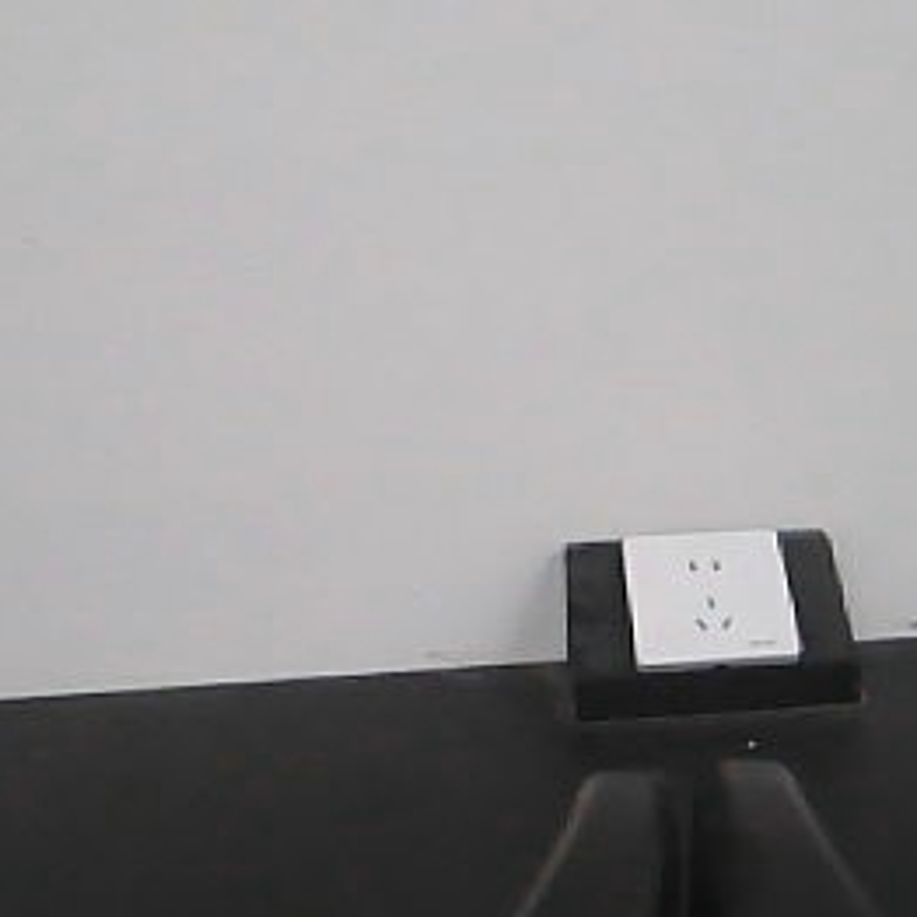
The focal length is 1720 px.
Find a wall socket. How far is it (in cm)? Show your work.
Pixel: (708, 596)
Opposite edges: (626, 605), (790, 594)
Apparent size = √((790 - 626)² + (605 - 594)²) = 164 px
True size ≈ 8.9 cm
Depth = focal length × true size / apparent size = 1720 × 8.9 / 164 = 93.3 cm
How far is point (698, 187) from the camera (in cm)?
91.5
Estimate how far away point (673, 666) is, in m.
0.889
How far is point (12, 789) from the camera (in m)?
0.811
